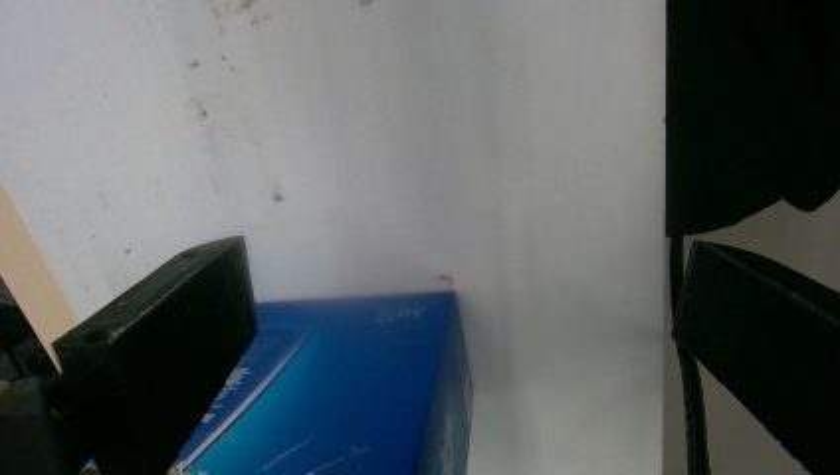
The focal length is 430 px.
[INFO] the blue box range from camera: 0.23 m
